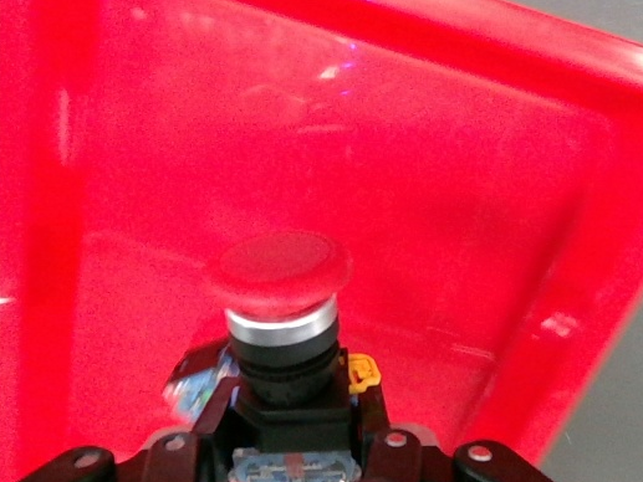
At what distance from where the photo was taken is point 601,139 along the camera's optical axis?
7.52 inches

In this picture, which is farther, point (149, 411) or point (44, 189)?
point (149, 411)

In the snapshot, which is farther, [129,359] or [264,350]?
[129,359]

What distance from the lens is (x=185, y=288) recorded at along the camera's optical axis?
233 mm

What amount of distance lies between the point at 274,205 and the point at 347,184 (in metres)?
0.03

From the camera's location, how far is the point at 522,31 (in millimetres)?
164

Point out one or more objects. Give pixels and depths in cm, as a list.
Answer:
- red-capped push-button switch [281, 312]: 12.4 cm

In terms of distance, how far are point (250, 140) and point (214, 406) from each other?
110 mm

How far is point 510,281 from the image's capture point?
0.717 feet

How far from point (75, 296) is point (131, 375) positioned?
0.169ft

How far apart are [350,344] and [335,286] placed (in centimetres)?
11.7

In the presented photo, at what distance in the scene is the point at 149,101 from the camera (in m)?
0.20

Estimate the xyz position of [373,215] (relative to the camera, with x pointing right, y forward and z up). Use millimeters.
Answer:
(23, 212, 11)

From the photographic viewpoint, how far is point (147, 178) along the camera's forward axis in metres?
0.21

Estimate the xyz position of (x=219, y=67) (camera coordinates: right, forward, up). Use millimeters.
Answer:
(-41, 192, 69)

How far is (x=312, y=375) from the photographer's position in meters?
0.13

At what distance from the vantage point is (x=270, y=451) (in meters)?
0.13

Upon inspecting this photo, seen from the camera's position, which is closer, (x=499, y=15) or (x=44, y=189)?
(x=499, y=15)
